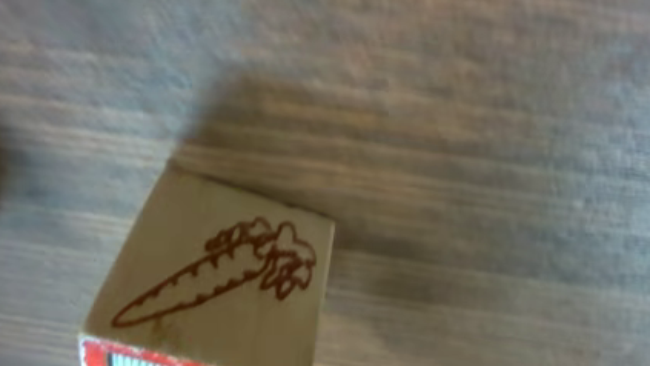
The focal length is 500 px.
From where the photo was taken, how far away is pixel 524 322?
9.8 cm

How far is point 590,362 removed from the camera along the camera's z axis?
4.17 inches

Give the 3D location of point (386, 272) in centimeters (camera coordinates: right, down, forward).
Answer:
(1.2, 1.7, 9.3)

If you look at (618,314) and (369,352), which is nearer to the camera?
(618,314)

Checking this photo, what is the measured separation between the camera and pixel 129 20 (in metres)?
0.063

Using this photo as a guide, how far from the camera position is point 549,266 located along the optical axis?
3.36 inches

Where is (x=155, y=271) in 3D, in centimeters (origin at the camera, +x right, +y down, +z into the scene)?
(-2.4, 1.3, 7.1)

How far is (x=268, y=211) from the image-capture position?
0.081 meters

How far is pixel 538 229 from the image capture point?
7.9 cm

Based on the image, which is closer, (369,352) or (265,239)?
(265,239)

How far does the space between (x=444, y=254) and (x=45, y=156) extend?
69mm

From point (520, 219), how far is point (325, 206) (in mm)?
31

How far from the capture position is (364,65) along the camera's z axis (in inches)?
2.49

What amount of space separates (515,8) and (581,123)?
0.019 metres

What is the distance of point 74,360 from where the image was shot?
142 mm

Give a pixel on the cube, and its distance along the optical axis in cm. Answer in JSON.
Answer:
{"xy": [212, 308], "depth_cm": 6.9}

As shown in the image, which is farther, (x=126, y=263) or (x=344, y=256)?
(x=344, y=256)
